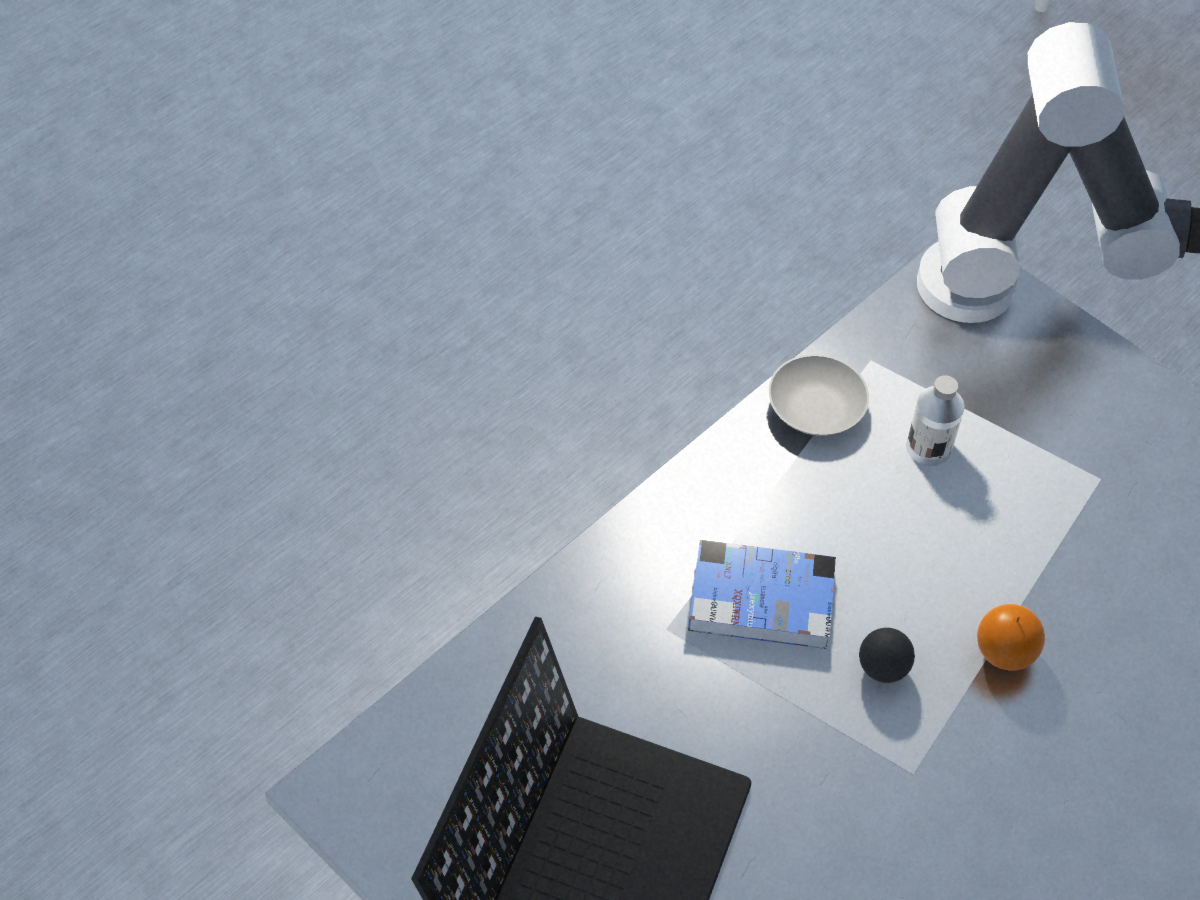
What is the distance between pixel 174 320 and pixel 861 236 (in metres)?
1.297

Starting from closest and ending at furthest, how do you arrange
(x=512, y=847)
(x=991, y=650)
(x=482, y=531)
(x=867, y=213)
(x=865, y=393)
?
(x=512, y=847) < (x=991, y=650) < (x=865, y=393) < (x=482, y=531) < (x=867, y=213)

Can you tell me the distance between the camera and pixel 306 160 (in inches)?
146.36

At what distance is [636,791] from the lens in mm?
2223

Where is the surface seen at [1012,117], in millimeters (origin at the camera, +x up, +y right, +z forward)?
(670, 831, 3836)

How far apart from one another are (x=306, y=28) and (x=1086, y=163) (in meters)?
1.977

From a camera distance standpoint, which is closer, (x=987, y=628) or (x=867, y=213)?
(x=987, y=628)

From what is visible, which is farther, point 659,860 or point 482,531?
point 482,531

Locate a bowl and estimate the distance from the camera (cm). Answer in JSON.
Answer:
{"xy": [818, 394], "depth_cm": 258.4}

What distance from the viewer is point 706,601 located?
235.8 cm

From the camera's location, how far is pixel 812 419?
8.394 feet

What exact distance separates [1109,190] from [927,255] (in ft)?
0.916

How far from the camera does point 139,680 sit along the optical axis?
119.65 inches

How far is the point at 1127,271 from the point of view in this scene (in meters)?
2.668

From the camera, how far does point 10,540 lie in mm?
3188

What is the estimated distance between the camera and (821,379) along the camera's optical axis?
8.505ft

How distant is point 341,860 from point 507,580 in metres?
1.029

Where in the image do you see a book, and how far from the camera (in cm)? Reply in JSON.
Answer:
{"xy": [762, 594], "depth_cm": 236.5}

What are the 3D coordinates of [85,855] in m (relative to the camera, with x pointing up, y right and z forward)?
(-0.610, -0.773, 2.863)
